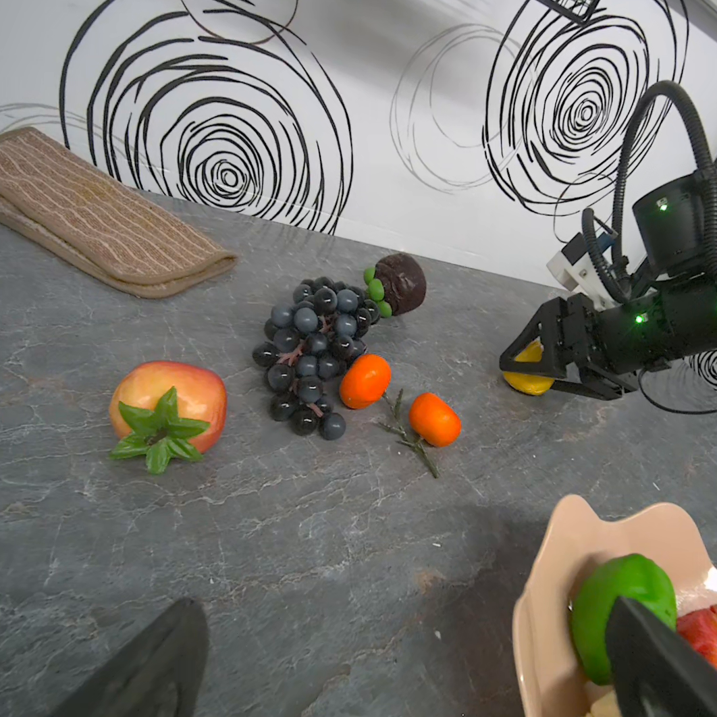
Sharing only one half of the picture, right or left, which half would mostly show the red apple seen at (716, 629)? Right.
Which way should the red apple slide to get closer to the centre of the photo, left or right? Left.
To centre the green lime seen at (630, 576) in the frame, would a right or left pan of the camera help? Right.
